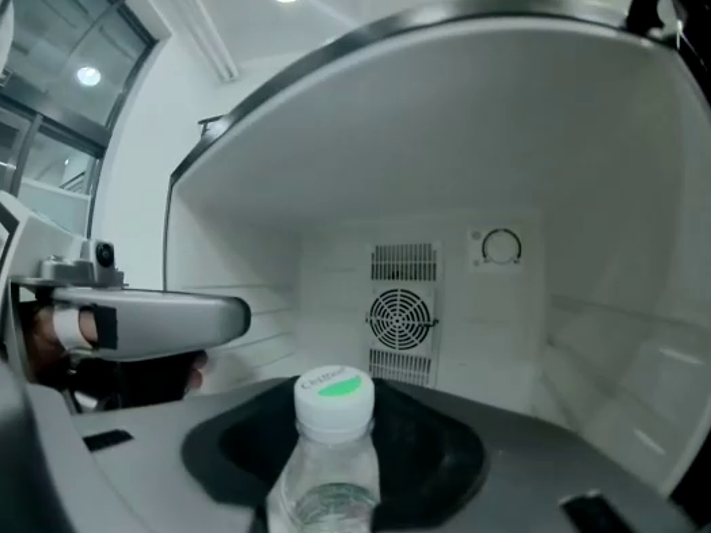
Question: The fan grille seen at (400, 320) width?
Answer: About 8.1 cm

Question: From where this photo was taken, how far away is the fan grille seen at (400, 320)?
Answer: About 25.3 cm

